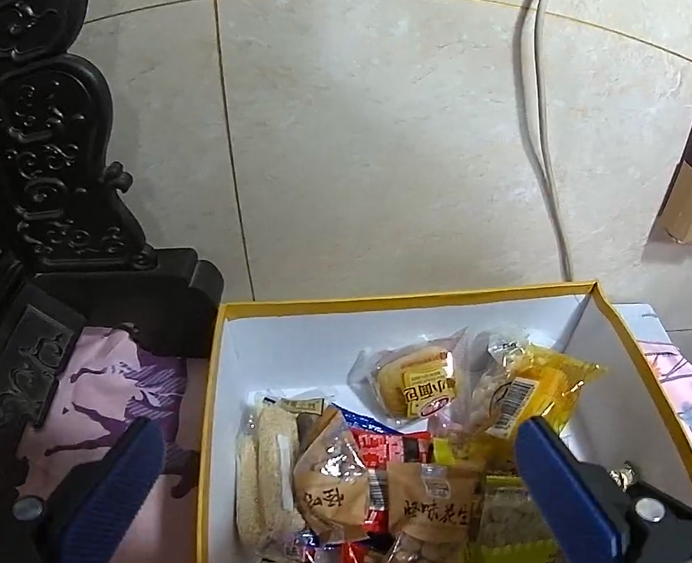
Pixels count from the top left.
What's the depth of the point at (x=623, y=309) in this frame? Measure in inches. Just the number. 19.1
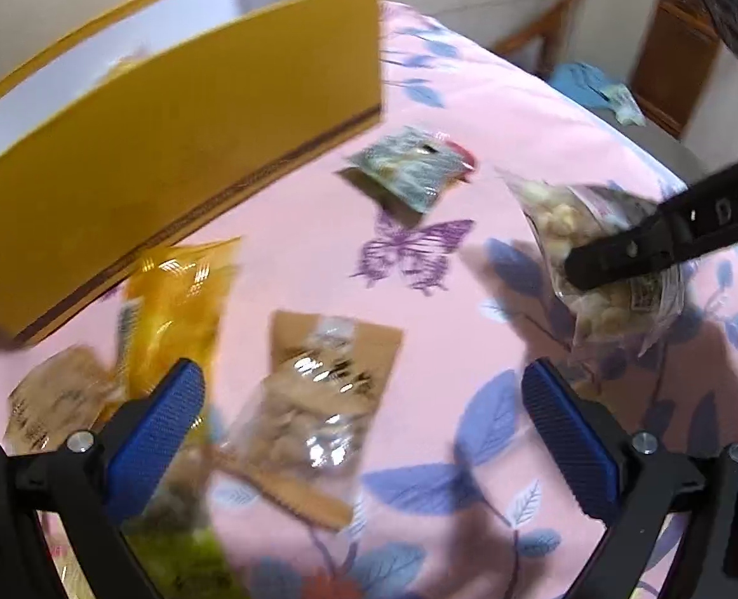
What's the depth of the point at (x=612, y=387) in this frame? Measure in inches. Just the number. 6.9
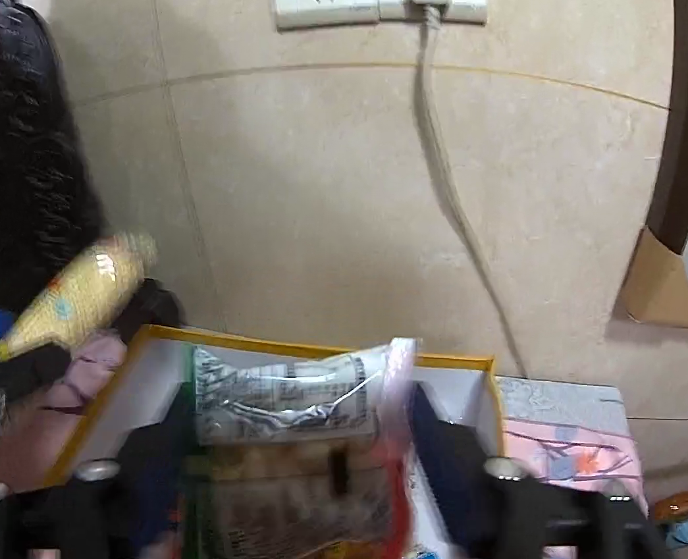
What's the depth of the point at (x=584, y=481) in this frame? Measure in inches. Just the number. 12.5
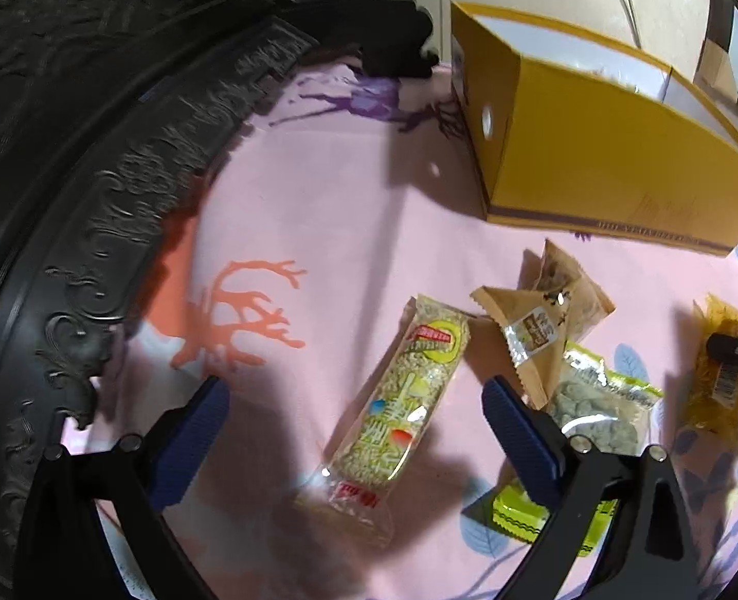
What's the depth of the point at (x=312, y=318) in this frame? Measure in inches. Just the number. 7.2
